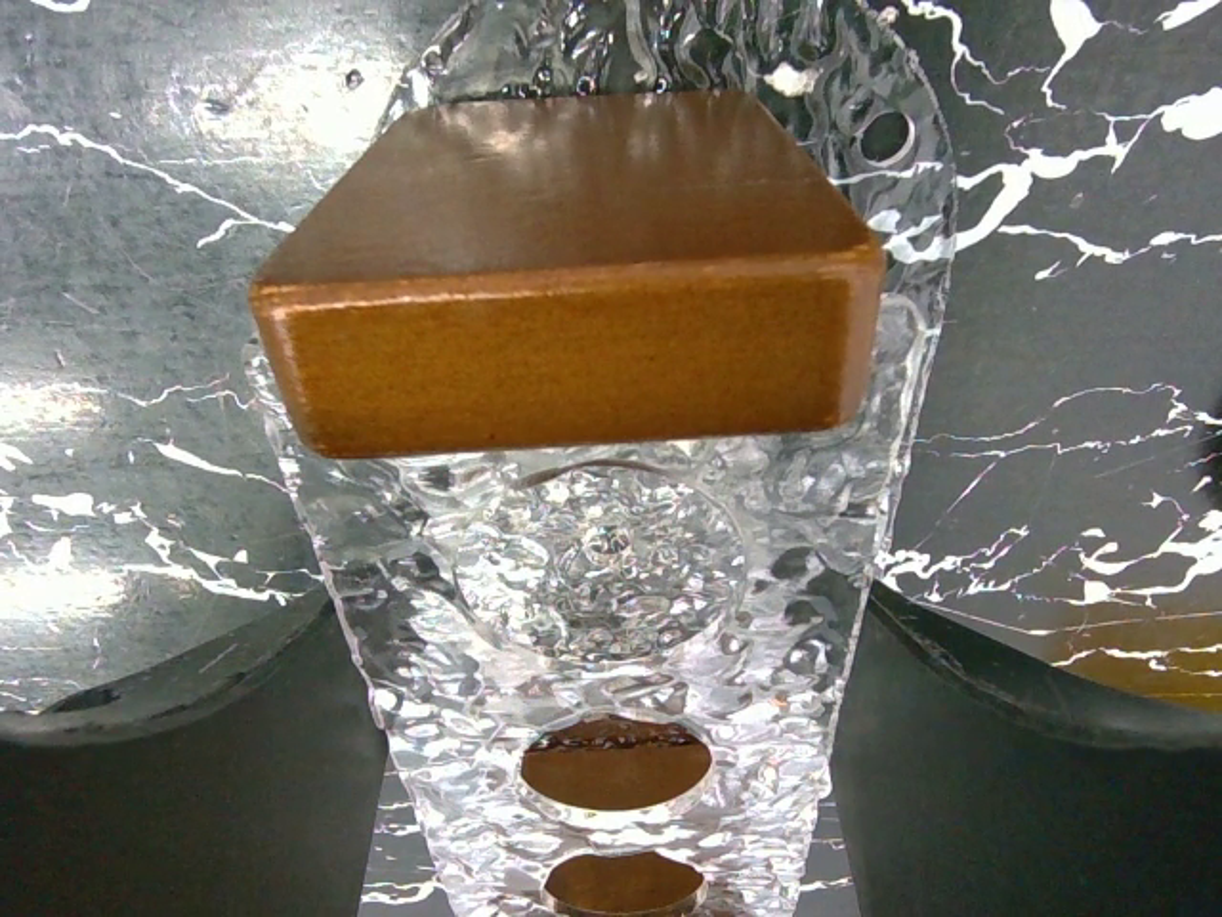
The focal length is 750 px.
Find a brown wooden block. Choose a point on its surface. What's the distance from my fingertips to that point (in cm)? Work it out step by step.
Where the fingertips would meet: at (609, 564), depth ≈ 14.9 cm
Brown wooden block: at (608, 268), depth ≈ 6.5 cm
Ahead = object depth - fingertip depth = 6.5 - 14.9 = -8.4 cm
Right of the fingertips ≈ 0.1 cm
Down from the fingertips ≈ -3.7 cm
Straight-line distance = √(ahead² + right² + down²) = √((-8.4)² + 0.1² + (-3.7)²) = 9.2 cm
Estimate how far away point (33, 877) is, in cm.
5.4
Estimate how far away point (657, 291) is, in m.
0.07
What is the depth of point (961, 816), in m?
0.08
